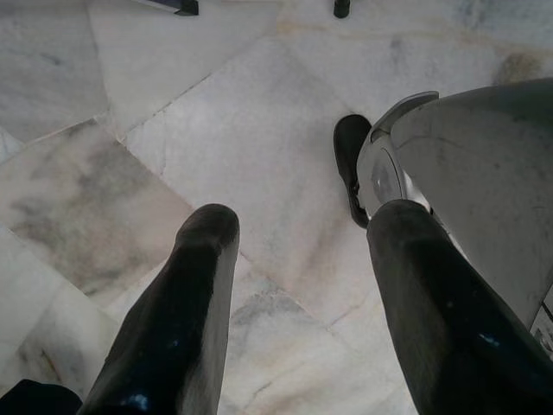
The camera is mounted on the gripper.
1. How far does pixel (376, 373) lie from the point of view of this shot? In centimetres, please. Just the number.
67.0
2. Depth of pixel (462, 15) from the viewer? In centimetres, please. Just the number.
53.3
3. Which is closer to where the photo was taken from, pixel (53, 296) or pixel (258, 122)?
pixel (258, 122)
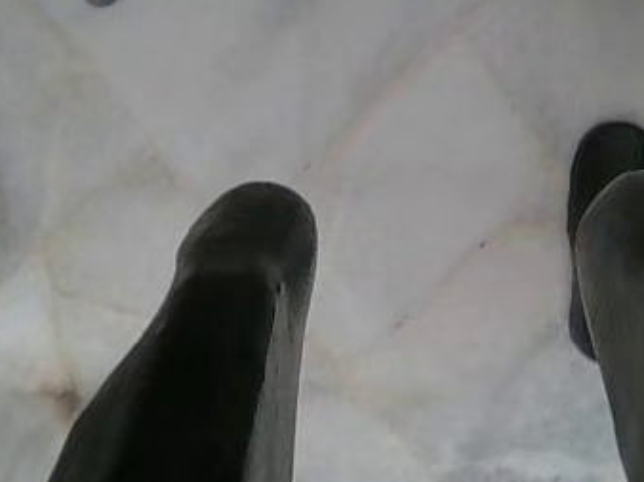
4. How far does pixel (410, 366) lie from the point of view of this shot? In centimetres, please. Just the number.
63.5
5. Depth of pixel (513, 372) from the viewer? In centimetres, please. Just the number.
62.0
6. Which is closer to where the photo was taken from, pixel (37, 317) or pixel (519, 143)?
pixel (519, 143)
